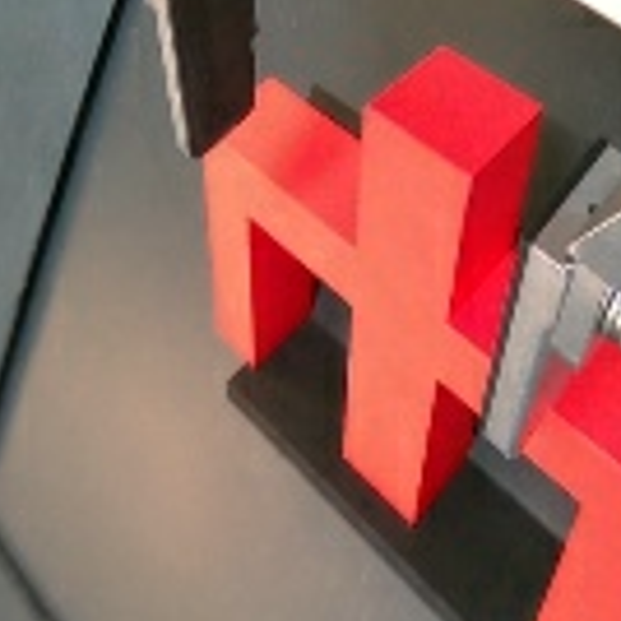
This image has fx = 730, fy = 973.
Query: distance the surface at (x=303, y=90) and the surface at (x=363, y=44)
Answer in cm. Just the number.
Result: 2.8
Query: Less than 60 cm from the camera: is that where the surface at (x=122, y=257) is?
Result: yes
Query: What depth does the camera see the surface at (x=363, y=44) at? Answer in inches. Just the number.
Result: 11.0
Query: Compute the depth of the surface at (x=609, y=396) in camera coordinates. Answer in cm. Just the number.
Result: 16.8
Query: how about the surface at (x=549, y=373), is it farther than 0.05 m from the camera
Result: yes
